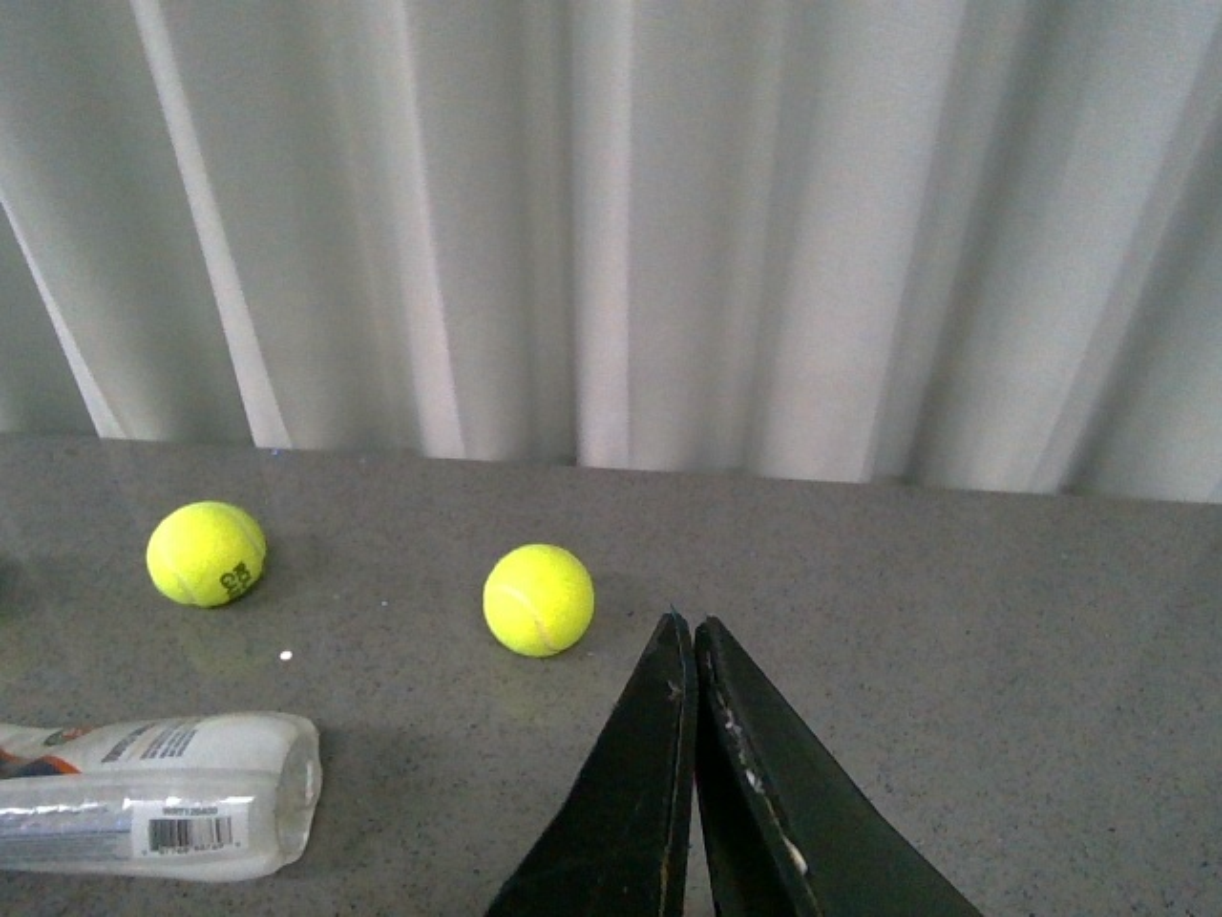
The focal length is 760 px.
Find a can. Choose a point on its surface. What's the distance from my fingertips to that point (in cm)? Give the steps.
Where the fingertips would meet: pixel (671, 638), depth ≈ 10.0 cm
Can: pixel (161, 793), depth ≈ 31.6 cm
Ahead = object depth − fingertip depth = 31.6 − 10.0 = 21.6 cm
Right of the fingertips ≈ -19.7 cm
Down from the fingertips ≈ 11.4 cm
Straight-line distance = √(ahead² + right² + down²) = √(21.6² + (-19.7)² + 11.4²) = 31.4 cm
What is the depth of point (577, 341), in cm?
62.0
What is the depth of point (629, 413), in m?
0.63
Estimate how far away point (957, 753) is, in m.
0.42
